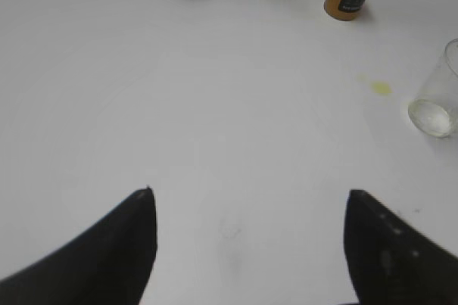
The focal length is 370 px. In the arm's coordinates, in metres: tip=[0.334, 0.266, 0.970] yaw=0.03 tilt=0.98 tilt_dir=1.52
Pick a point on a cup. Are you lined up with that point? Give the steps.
Cup: at (450, 98)
Where the gripper would land if lowered vertically: below the picture
Offset right in the picture: about 0.214 m
Offset up in the picture: about 0.183 m
Picture right, in the arm's axes = (cos(yaw), sin(yaw)) = (cos(0.03), sin(0.03)) = (1.000, 0.030)
Picture up, in the arm's axes = (-sin(yaw), cos(yaw)) = (-0.030, 1.000)
Move = offset right * picture right + offset up * picture up = 0.214 * (1.000, 0.030) + 0.183 * (-0.030, 1.000) = (0.209, 0.189) m
New position = tip + move = (0.334, 0.266) + (0.209, 0.189) = (0.543, 0.455) m
Distance to move = sqrt(0.209^2 + 0.189^2) = 0.282 m
Lined up (within 0.02 m)? 0.282 >= 0.02, so no
